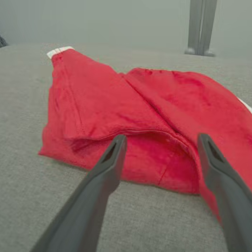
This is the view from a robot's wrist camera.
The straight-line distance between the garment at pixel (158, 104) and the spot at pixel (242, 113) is 3.4 inches.
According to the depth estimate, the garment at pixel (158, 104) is 6.5 inches from the camera.
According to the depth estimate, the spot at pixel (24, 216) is 7.1 inches from the camera.
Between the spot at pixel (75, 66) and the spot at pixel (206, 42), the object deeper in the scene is the spot at pixel (206, 42).
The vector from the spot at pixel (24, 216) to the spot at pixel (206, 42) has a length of 24.8 inches.
